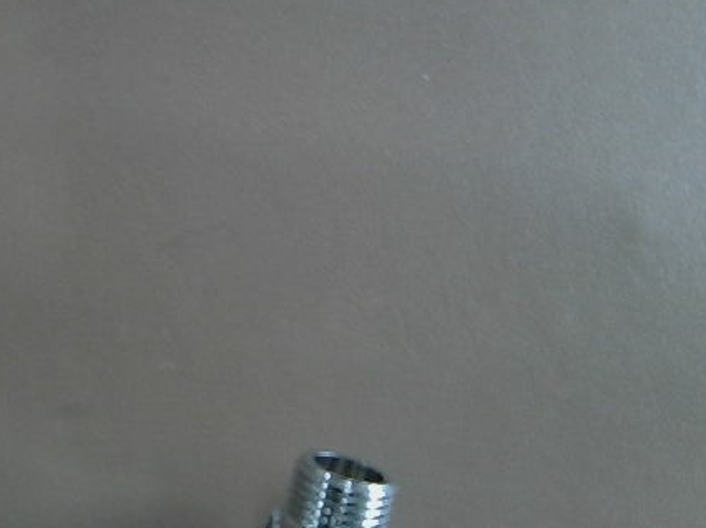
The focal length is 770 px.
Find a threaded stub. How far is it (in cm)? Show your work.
Location: (338, 497)
Edges: (293, 484), (389, 516)
Apparent size = sqrt((389 - 293)^2 + (516 - 484)^2) = 101 px
True size: about 1.9 cm
Distance = focal length * true size / apparent size = 770 * 1.9 / 101 = 14.5 cm
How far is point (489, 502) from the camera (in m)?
0.189
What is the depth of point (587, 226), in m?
0.188
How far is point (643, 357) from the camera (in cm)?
18.8
